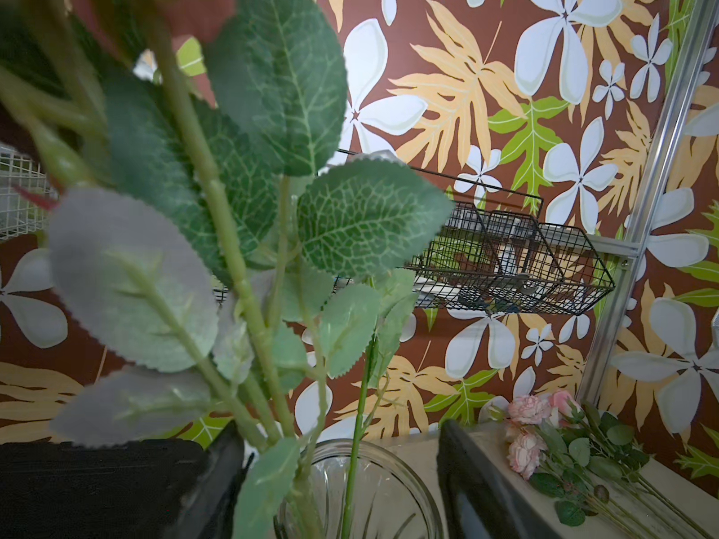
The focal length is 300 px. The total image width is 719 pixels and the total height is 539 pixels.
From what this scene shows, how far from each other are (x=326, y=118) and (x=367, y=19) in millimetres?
430

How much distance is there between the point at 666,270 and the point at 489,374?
0.45 meters

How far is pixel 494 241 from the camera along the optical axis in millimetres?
573

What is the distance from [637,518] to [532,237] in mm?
439

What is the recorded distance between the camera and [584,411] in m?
0.64

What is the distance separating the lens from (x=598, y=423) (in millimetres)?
608

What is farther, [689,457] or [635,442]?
[635,442]

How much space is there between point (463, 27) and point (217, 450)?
56.8 cm

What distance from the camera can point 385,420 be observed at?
0.58 metres

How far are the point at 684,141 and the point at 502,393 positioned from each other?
0.64m

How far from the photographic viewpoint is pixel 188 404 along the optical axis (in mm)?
69

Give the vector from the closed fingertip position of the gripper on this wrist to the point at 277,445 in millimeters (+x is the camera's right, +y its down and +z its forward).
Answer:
(-19, -1, -7)

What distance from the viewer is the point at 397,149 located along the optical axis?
0.46 meters

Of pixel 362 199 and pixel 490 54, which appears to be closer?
pixel 362 199

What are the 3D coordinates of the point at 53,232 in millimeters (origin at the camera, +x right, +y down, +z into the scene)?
(-49, -6, 45)

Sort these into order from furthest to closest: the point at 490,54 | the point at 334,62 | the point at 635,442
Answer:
the point at 635,442 → the point at 490,54 → the point at 334,62

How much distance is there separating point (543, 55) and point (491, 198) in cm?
23.3

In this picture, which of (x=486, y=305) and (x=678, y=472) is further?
(x=678, y=472)

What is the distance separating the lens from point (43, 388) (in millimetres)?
346

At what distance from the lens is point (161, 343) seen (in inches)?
2.34

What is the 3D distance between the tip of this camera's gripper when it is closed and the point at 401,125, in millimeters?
441

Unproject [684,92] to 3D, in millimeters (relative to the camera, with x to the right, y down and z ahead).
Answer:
(682, -351, 674)

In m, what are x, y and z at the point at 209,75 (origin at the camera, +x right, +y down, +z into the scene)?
(-0.030, -0.037, 0.059)

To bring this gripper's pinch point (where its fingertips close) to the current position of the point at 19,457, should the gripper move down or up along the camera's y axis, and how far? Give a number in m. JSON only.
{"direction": "down", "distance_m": 0.142}

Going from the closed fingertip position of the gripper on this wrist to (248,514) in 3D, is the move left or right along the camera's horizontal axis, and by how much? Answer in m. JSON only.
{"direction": "left", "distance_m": 0.023}

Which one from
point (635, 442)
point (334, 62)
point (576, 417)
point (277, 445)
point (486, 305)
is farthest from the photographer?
point (635, 442)

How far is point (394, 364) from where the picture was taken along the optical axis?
0.56 m
